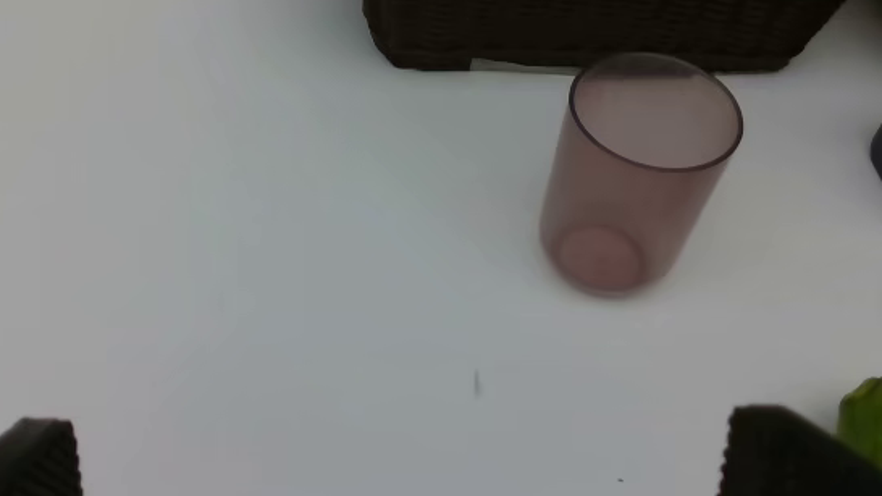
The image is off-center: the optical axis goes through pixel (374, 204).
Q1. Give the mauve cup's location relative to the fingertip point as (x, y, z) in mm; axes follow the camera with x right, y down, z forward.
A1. 116, -59, 301

